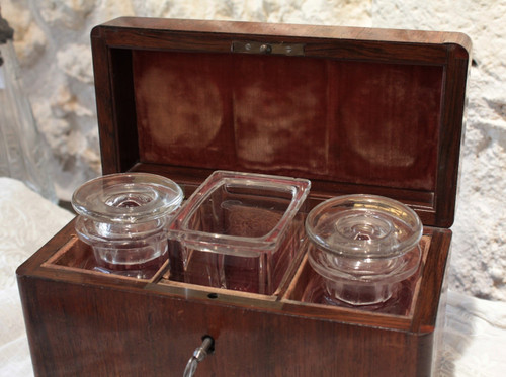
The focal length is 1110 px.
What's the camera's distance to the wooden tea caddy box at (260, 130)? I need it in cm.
93.1 cm
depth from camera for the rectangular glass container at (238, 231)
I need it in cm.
87.3 cm
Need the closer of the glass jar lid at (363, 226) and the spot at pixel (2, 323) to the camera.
The glass jar lid at (363, 226)
